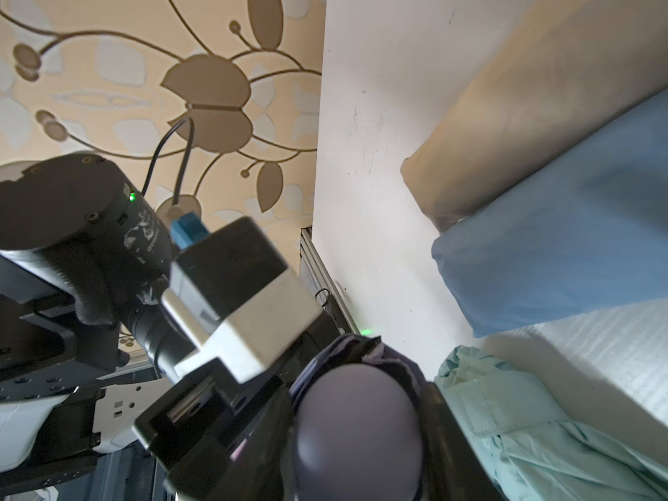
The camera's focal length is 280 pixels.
Relative to the camera, the blue sleeve seen at (588, 239) sits at a depth of 11.9 centimeters.
The distance from the camera to the point at (122, 142) is 49.4 centimeters.
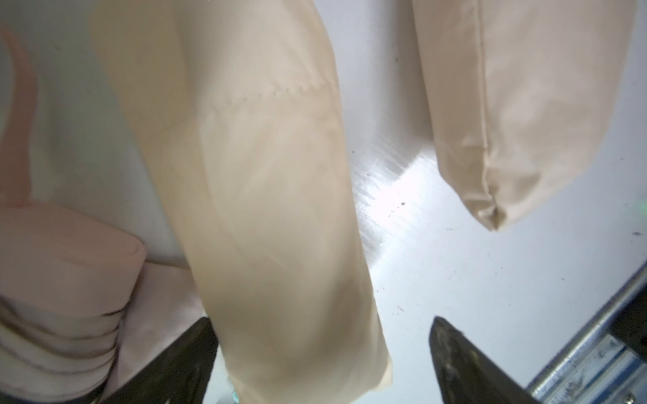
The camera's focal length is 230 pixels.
Relative to the camera, the point at (216, 77) sits at a depth of 6.1 centimeters.
The distance from the camera to the point at (274, 81) is 6.5 centimeters.
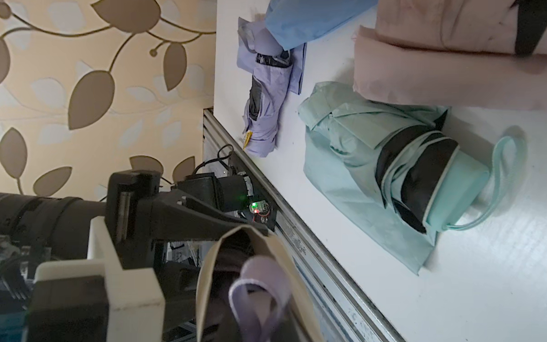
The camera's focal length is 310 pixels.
Relative to the camera, the mint umbrella seen at (418, 173) sits at a depth of 23.4 centimeters.
The distance from the camera to the point at (73, 90) is 64.8 centimeters.
